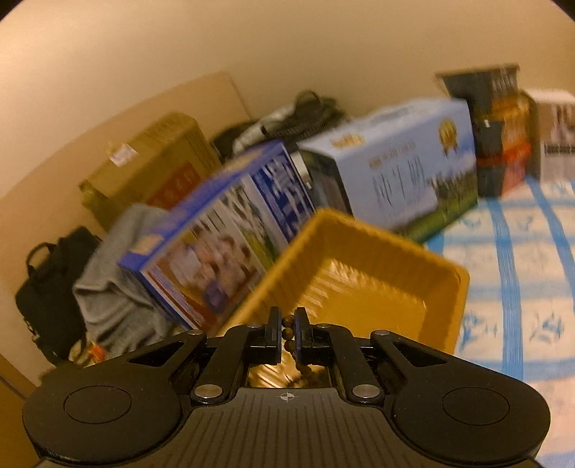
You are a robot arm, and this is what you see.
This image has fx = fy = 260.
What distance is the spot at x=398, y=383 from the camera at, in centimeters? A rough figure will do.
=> 6cm
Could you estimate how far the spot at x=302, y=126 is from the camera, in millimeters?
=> 881mm
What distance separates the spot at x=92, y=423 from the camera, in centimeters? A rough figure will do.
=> 4cm
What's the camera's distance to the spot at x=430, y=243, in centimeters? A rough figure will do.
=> 40cm
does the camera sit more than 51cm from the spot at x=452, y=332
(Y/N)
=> N
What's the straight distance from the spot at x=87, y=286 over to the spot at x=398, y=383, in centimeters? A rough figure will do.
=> 46cm
